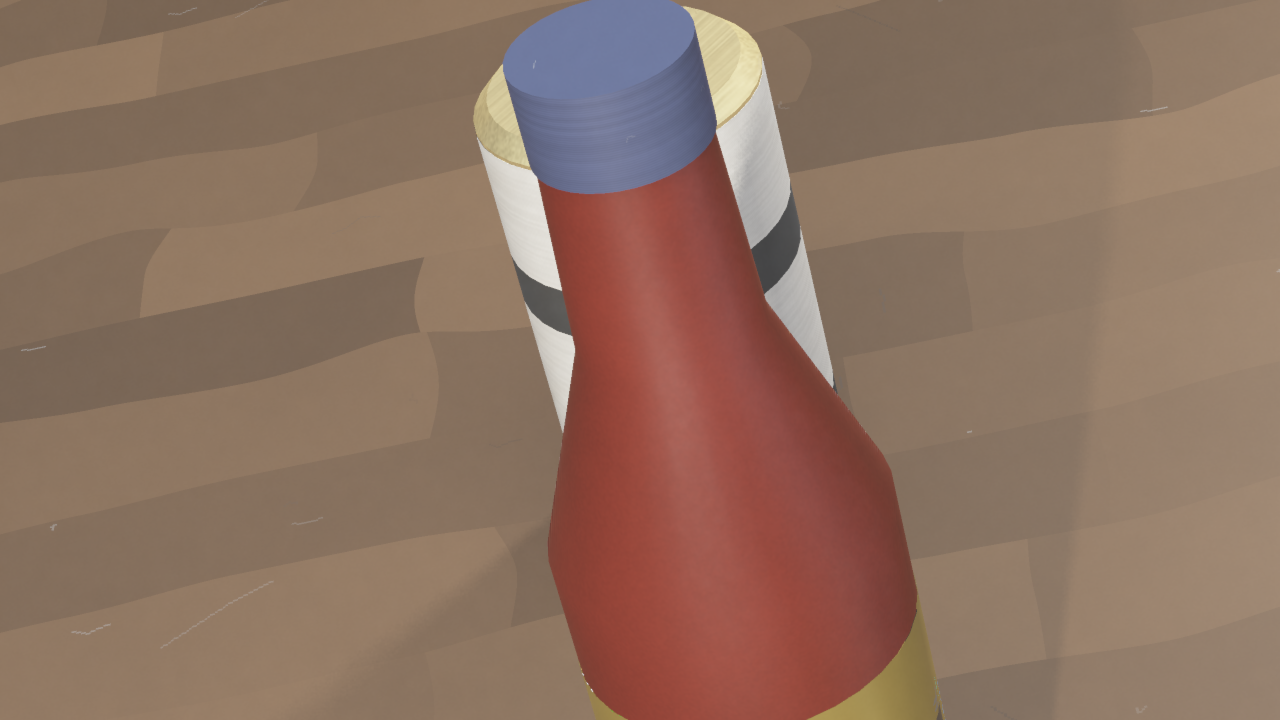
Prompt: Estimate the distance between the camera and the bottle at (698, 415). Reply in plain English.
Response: The depth is 19.2 inches.

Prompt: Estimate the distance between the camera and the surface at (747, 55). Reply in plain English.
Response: The depth is 26.7 inches.

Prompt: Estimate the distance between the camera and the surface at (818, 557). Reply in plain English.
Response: The depth is 19.6 inches.

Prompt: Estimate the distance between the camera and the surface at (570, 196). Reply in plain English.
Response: The depth is 18.5 inches.

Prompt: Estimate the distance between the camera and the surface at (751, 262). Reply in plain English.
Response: The depth is 19.2 inches.

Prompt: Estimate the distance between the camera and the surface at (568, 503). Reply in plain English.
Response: The depth is 20.0 inches.

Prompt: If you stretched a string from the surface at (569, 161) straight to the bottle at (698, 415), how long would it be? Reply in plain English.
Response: 1.9 inches

